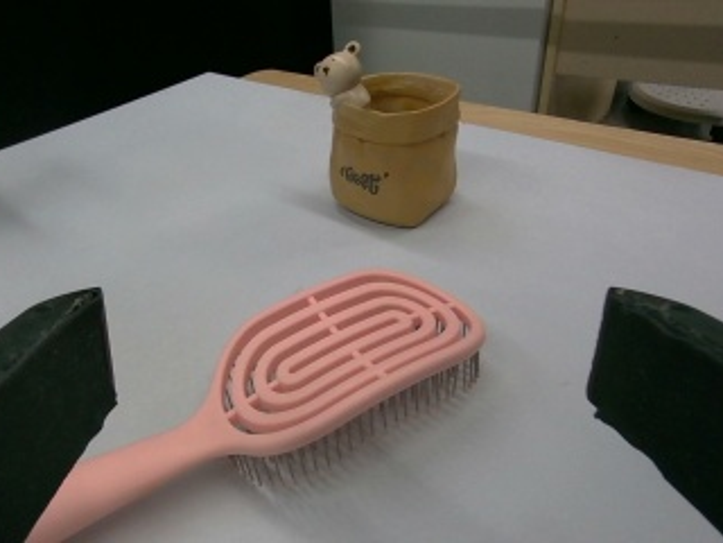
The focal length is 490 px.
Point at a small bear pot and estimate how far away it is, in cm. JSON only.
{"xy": [394, 168], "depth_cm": 29.1}
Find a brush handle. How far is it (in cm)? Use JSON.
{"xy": [116, 478], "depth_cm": 17.1}
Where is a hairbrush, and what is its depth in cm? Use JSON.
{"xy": [369, 342], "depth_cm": 19.4}
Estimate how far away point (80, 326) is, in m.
0.08
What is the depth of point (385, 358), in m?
0.19
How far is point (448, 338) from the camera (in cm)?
19.0
